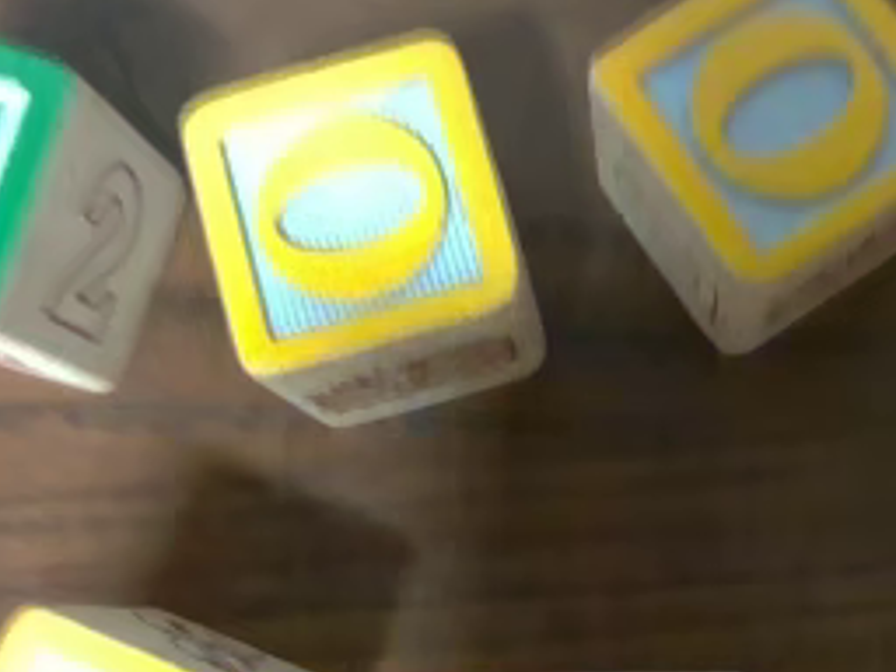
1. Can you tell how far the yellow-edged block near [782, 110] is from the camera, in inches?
4.5 inches
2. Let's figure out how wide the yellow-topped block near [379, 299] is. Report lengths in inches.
1.2 inches
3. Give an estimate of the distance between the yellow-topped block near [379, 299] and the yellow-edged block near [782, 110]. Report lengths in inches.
1.8 inches
